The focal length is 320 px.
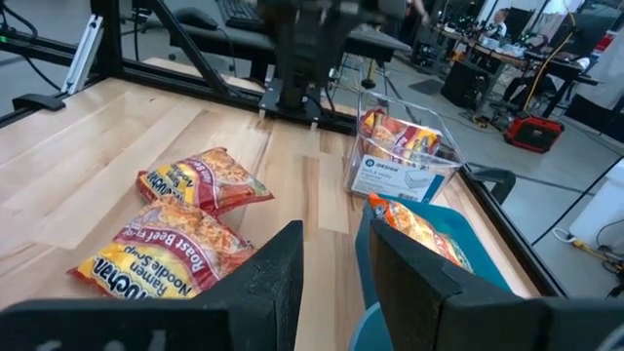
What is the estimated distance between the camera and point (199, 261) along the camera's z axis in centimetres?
24.9

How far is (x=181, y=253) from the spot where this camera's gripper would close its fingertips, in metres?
0.183

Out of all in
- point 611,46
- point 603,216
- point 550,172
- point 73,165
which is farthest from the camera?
point 611,46

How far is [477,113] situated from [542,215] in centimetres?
189.1

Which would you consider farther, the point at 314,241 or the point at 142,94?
the point at 142,94

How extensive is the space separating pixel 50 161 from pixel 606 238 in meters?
2.864

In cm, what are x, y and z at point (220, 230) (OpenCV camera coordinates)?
(-8.0, 4.7, 28.1)

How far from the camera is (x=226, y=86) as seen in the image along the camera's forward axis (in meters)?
0.627

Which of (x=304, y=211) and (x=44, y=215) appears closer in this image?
(x=44, y=215)

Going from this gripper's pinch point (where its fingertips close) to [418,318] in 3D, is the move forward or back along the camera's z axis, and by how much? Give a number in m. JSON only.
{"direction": "back", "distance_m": 0.040}

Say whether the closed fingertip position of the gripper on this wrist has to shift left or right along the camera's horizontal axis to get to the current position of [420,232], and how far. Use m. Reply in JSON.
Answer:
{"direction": "right", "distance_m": 0.094}

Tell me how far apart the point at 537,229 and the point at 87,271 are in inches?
101.03

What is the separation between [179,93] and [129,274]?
472mm

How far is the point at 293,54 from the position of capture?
0.300 m

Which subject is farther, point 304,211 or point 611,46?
point 611,46

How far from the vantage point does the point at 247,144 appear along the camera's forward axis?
1.715ft

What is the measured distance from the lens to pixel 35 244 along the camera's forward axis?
281mm

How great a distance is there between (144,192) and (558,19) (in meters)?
4.583

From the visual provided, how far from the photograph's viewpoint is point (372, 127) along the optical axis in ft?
1.510

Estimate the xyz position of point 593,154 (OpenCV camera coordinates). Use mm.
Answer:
(3558, -287, 3931)

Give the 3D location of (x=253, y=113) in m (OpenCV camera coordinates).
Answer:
(-0.114, -0.127, 0.630)

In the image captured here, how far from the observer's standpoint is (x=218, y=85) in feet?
2.023

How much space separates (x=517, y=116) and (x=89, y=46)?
397.5 cm

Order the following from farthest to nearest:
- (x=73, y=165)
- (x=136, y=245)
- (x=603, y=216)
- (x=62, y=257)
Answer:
(x=603, y=216) → (x=73, y=165) → (x=62, y=257) → (x=136, y=245)

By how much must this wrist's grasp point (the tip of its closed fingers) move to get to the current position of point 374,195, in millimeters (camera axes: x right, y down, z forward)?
(63, 2, 255)

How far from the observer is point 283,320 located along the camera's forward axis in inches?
2.62

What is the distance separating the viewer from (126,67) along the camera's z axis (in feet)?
2.081
